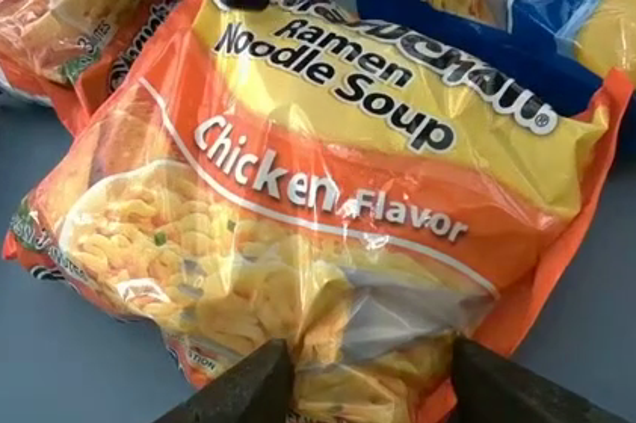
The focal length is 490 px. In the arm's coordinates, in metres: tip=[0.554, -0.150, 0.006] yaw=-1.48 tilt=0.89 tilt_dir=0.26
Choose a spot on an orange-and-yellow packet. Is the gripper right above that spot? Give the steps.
Orange-and-yellow packet: at (324, 240)
Where the gripper would land: (372, 361)
Gap right in the image ≈ -0.007 m
Gap up in the image ≈ 0.017 m
Image right, in the arm's axes = (cos(yaw), sin(yaw)) = (cos(-1.48), sin(-1.48)) = (0.091, -0.996)
Image up, in the arm's axes = (-sin(yaw), cos(yaw)) = (0.996, 0.091)
Move = gap right × image right + gap up × image up = -0.007 × (0.091, -0.996) + 0.017 × (0.996, 0.091) = (0.016, 0.009) m
Target = tip + move = (0.554, -0.150) + (0.016, 0.009) = (0.570, -0.141) m
Length of the move = √(0.016² + 0.009²) = 0.018 m
Lined up (within 0.02 m)? 0.018 < 0.02, so yes
